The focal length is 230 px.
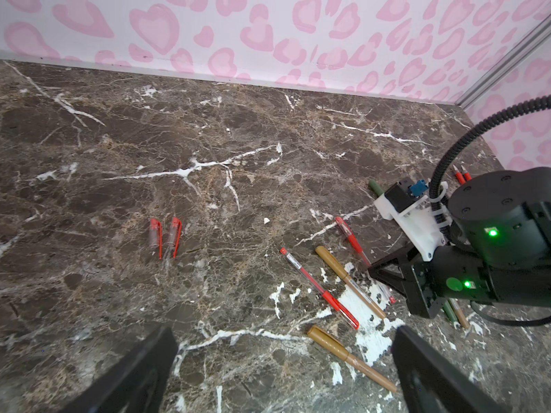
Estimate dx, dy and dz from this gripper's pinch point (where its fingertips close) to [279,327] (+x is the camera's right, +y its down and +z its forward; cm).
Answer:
(0.4, 9.6, 20.8)

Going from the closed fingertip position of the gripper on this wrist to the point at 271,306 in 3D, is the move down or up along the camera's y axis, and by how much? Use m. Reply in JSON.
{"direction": "down", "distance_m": 0.074}

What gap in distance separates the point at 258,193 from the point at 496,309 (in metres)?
0.483

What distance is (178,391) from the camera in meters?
0.247

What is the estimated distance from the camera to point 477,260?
0.233 meters

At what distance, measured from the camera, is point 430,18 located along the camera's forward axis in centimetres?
49.8

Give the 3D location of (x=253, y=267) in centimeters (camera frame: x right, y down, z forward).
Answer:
(-3.0, 7.9, 32.6)

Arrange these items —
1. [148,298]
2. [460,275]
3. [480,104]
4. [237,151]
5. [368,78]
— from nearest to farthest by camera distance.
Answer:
[460,275] < [148,298] < [237,151] < [368,78] < [480,104]

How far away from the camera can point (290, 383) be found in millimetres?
279

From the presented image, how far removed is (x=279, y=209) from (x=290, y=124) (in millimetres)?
186

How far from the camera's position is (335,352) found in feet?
0.979

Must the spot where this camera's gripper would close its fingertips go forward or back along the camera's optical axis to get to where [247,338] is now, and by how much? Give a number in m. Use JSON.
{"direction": "forward", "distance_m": 0.192}

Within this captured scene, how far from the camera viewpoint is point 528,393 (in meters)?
0.364

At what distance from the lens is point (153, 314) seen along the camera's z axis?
0.271 m

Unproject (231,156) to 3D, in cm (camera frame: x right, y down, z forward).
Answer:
(-7.5, -8.0, 39.5)

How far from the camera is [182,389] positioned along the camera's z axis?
250mm

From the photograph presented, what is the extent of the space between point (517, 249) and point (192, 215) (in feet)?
1.130

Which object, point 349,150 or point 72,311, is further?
point 349,150

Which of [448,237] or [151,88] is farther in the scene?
[151,88]

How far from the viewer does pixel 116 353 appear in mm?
247

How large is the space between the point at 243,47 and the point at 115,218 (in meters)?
0.373

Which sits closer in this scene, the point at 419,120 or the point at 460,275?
the point at 460,275

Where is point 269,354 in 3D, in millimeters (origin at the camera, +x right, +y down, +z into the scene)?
(-7, 171, 286)

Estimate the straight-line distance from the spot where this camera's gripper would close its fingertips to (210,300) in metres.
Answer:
0.223

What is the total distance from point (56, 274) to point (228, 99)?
358 millimetres

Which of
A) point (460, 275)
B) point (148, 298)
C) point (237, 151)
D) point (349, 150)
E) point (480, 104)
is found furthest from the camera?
point (480, 104)

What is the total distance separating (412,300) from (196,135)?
0.387 metres
